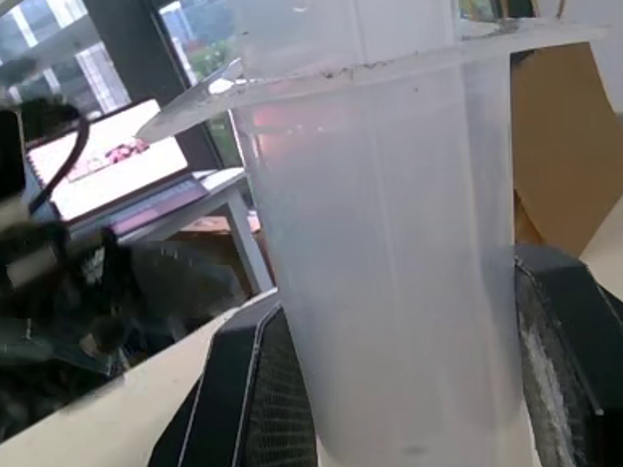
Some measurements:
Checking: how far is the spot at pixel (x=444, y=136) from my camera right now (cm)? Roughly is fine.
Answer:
The depth is 8 centimetres.
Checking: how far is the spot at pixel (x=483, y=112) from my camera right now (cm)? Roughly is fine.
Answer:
The depth is 8 centimetres.
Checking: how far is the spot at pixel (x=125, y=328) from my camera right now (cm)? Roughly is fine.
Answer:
The depth is 23 centimetres.
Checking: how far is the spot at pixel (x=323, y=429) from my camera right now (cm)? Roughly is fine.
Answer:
The depth is 9 centimetres.
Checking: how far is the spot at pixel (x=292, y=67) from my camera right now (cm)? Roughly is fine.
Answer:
The depth is 8 centimetres.
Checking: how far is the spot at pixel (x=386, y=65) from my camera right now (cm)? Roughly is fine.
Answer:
The depth is 7 centimetres.
